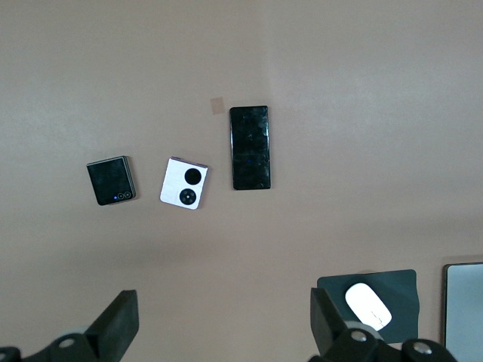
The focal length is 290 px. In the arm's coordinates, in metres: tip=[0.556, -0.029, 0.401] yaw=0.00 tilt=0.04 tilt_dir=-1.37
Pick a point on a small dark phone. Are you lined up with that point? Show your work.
Small dark phone: at (249, 121)
Where the gripper would land: (236, 189)
Gap right in the image ≈ 0.027 m
Gap up in the image ≈ 0.129 m
Image right, in the arm's axes = (cos(yaw), sin(yaw)) = (cos(0.00), sin(0.00)) = (1.000, 0.000)
Image up, in the arm's axes = (-sin(yaw), cos(yaw)) = (0.000, 1.000)
Move = gap right · image right + gap up · image up = 0.027 · (1.000, 0.000) + 0.129 · (0.000, 1.000) = (0.027, 0.129) m
Goal = tip + move = (0.556, -0.029) + (0.027, 0.129) = (0.583, 0.100) m
Length of the move = √(0.027² + 0.129²) = 0.132 m
Lined up (within 0.02 m)? 0.132 ≥ 0.02, so no
